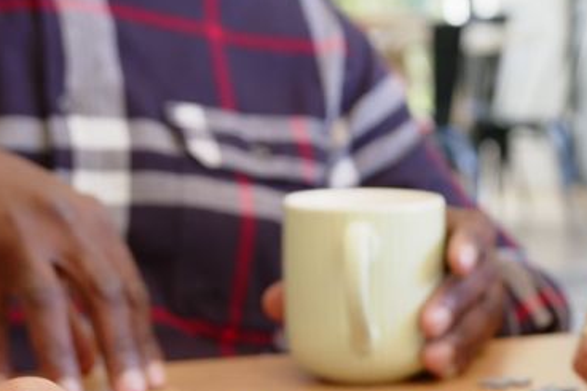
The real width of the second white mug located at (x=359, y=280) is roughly 8.6 cm.
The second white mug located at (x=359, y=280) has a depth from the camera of 126.9 cm.
